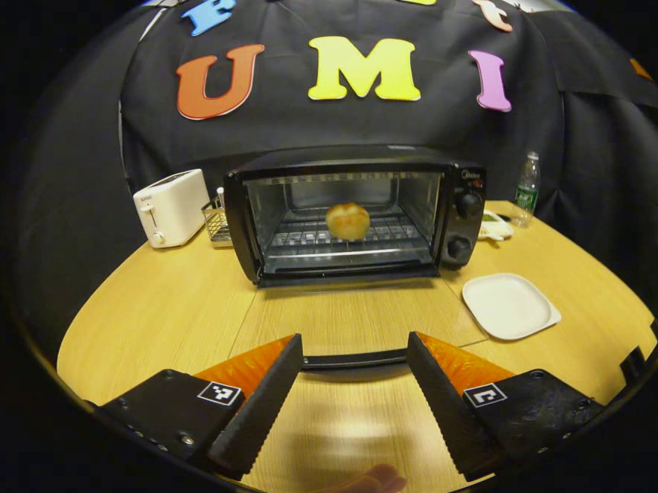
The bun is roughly seven centimetres across.
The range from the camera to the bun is thirty-five centimetres.
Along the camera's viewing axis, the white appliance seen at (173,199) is thirty-nine centimetres out.
